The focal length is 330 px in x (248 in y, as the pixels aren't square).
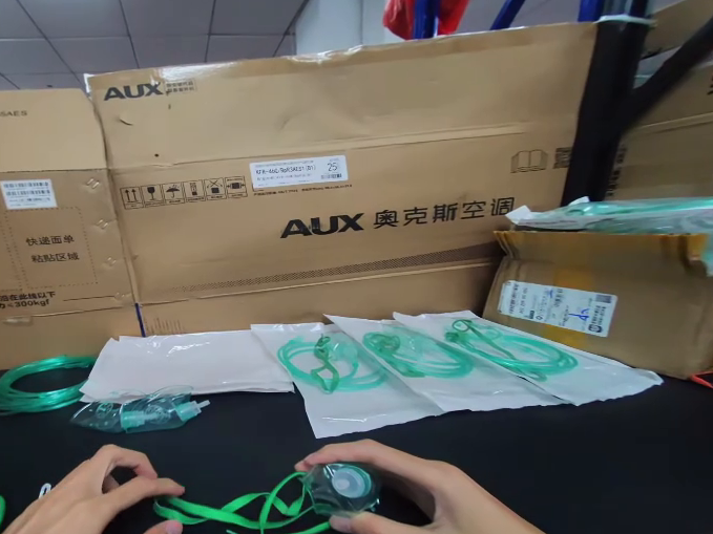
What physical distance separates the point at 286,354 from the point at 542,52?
667 mm

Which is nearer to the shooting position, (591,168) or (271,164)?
(271,164)

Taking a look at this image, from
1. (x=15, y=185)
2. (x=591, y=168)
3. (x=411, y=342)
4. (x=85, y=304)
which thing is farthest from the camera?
(x=591, y=168)

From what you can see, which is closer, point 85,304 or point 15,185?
point 15,185

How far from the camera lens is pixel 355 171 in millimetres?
532

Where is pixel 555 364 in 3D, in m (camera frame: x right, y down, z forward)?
(0.233, 0.166, 0.544)

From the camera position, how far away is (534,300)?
0.63m

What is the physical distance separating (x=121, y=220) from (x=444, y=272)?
1.765 feet

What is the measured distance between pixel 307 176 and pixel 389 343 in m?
0.34

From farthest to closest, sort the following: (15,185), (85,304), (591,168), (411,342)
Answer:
(591,168), (411,342), (85,304), (15,185)

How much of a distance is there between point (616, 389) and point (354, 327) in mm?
281

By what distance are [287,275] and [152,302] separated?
220 millimetres

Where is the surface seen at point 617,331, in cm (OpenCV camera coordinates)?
(30.4, 11.1, 57.4)

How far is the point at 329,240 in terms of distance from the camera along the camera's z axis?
1.746 ft

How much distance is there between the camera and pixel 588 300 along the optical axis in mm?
585

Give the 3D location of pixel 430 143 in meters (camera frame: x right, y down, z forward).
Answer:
(0.096, -0.239, 0.577)

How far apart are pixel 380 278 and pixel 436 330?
5.26 inches

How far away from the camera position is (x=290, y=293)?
0.53m

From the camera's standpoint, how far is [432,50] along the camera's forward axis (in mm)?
550

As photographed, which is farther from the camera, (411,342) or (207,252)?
(411,342)

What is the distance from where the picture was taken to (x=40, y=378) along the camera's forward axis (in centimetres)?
34.5

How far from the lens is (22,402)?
0.28 meters

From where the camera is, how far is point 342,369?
17.74 inches
